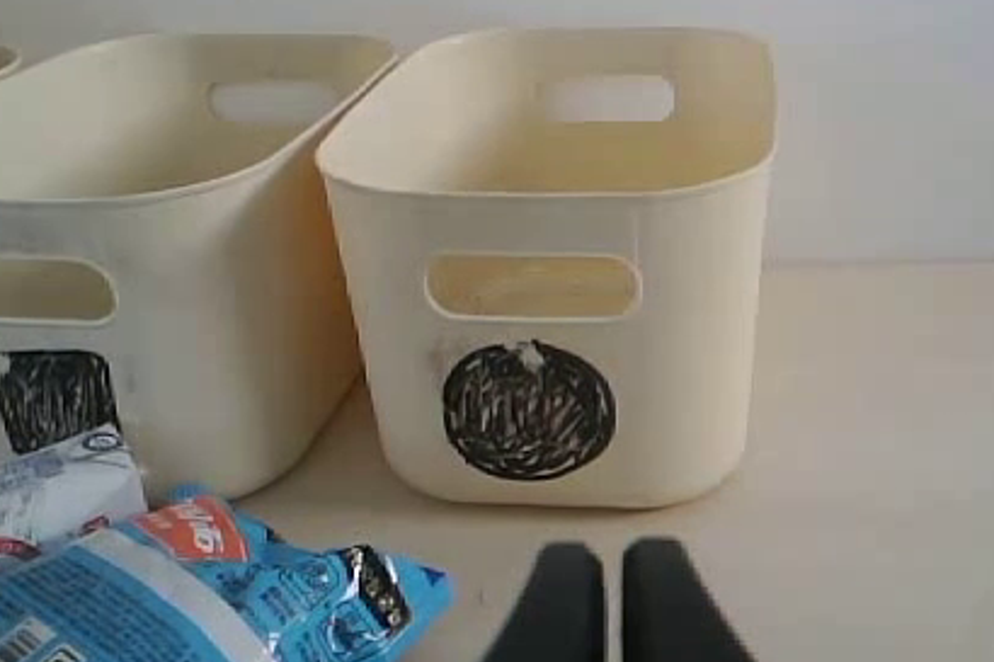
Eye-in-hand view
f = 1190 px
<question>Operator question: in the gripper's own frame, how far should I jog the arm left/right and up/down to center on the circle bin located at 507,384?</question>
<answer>left 0.039 m, down 0.116 m</answer>
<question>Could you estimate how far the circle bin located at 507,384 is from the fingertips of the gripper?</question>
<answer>0.338 m</answer>
